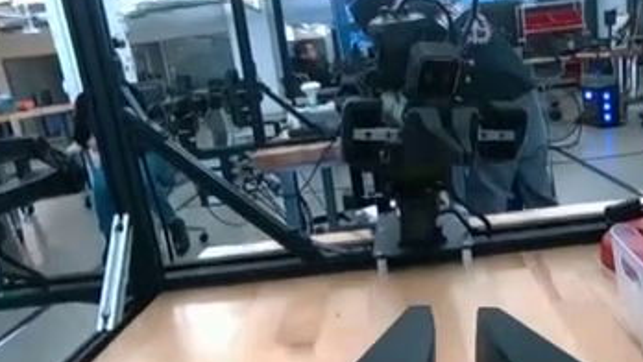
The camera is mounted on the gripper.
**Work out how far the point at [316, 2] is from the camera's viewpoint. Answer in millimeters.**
4430

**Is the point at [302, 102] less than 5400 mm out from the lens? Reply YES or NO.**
YES

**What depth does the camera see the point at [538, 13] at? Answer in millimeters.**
4934

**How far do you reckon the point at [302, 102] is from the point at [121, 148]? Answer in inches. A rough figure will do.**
87

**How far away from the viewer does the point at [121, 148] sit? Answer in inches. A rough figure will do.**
31

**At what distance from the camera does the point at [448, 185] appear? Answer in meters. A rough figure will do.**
0.74

